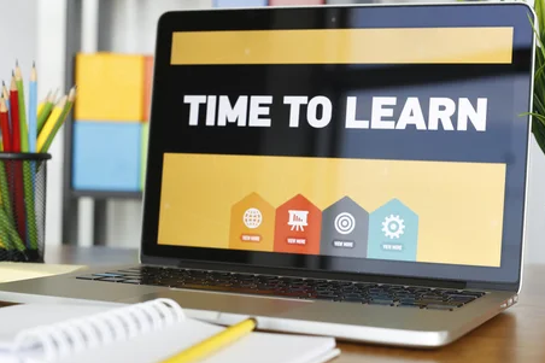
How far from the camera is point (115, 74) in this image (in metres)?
2.21

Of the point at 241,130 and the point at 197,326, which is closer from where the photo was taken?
the point at 197,326

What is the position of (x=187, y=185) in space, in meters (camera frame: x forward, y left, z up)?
(1.00, 0.10, 0.00)

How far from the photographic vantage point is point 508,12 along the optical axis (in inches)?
35.4

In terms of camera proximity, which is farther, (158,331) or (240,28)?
(240,28)

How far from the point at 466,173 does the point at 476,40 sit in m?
0.14

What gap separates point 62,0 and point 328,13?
146 cm

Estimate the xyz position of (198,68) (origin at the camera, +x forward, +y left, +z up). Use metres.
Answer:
(1.03, 0.09, 0.14)

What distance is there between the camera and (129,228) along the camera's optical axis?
254cm

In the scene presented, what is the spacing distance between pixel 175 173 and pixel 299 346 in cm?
50

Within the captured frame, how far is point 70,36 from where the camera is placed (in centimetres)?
223

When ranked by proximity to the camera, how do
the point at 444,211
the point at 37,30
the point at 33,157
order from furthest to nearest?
the point at 37,30 → the point at 33,157 → the point at 444,211

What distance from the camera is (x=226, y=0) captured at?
2.14 meters

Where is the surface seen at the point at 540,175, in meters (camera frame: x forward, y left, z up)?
(2.31, -0.72, 0.02)

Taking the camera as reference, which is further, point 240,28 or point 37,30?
point 37,30

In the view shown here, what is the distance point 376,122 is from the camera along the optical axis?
936 mm

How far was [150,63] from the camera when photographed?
2181 millimetres

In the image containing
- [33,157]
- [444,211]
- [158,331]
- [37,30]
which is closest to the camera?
[158,331]

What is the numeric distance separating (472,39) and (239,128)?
28 centimetres

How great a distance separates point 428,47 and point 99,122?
1.44 meters

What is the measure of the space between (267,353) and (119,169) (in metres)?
1.76

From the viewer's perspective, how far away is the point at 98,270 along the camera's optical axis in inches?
34.8

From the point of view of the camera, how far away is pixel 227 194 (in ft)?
3.20
